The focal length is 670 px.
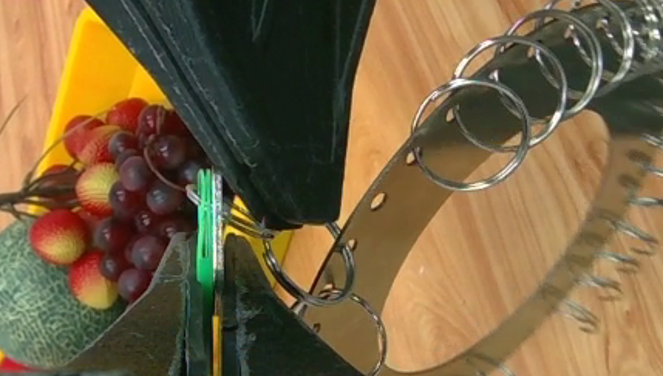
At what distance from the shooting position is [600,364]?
313 mm

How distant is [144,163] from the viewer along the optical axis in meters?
0.37

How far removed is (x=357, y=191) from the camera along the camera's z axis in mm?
400

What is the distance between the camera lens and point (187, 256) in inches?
5.02

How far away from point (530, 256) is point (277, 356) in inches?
10.58

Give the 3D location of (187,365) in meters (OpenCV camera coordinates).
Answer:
(-0.018, 0.022, 0.081)

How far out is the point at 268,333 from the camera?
0.307ft

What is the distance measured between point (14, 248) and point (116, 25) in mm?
376

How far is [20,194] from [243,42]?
380 mm

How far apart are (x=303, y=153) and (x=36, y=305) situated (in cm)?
37.3

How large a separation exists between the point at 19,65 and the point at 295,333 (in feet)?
2.37

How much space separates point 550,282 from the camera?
328 mm

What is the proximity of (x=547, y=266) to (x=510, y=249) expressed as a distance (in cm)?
1.9

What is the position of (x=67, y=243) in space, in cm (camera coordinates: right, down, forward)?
(-16.9, 3.6, 40.7)

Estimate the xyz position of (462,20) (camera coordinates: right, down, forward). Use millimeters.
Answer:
(67, -89, 367)

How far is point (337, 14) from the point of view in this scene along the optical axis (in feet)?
0.43

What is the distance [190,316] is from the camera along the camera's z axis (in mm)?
97

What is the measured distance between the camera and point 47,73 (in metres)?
0.66
